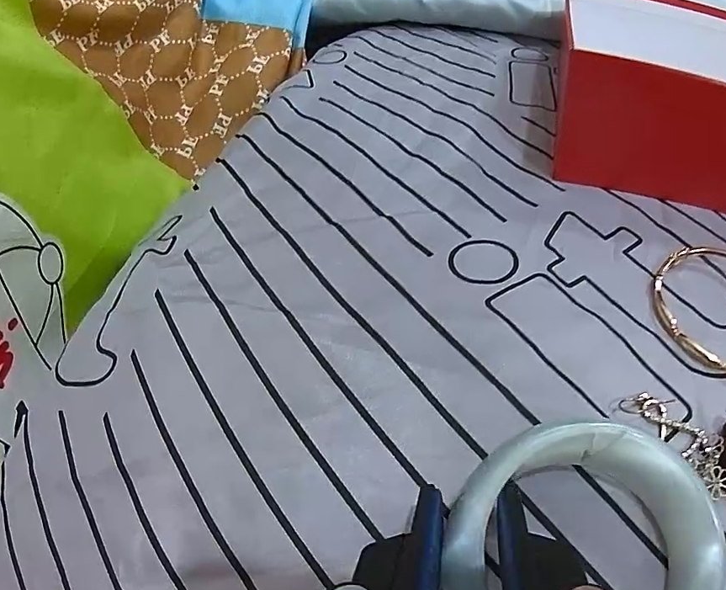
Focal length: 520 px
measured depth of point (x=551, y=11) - 326mm.
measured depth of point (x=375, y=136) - 258mm.
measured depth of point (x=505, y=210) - 209mm.
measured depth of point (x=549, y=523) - 123mm.
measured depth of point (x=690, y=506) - 105mm.
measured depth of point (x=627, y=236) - 193mm.
